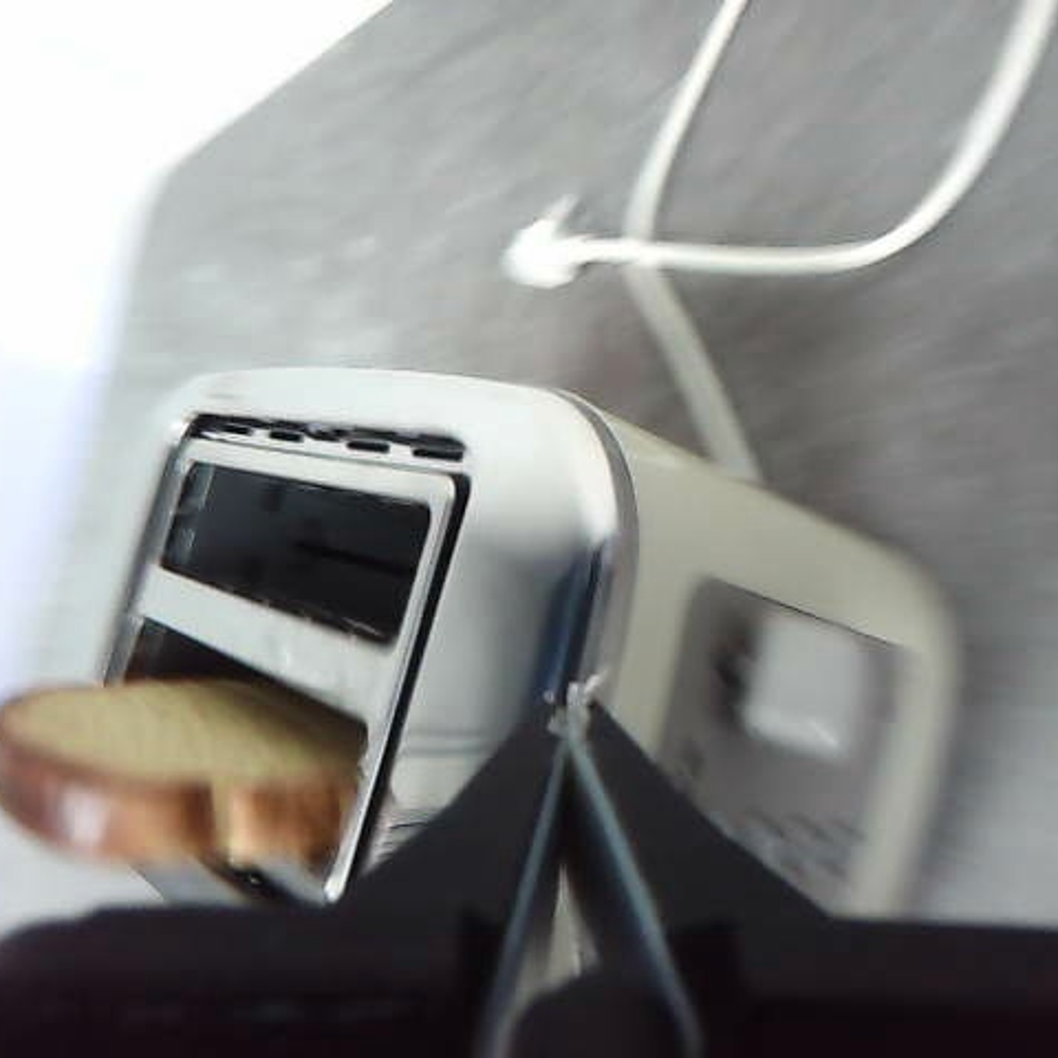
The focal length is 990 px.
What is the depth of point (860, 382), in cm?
38.5
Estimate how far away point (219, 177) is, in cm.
88.8
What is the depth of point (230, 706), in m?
0.275
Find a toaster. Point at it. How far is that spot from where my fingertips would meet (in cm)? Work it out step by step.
Where the fingertips would meet: at (584, 717), depth ~ 13.4 cm
Toaster: at (448, 556), depth ~ 23.1 cm
Ahead = object depth - fingertip depth = 23.1 - 13.4 = 9.7 cm
Right of the fingertips ~ -3.2 cm
Down from the fingertips ~ -1.9 cm
Distance = sqrt(ahead**2 + right**2 + down**2) = sqrt(9.7**2 + (-3.2)**2 + (-1.9)**2) = 10.4 cm
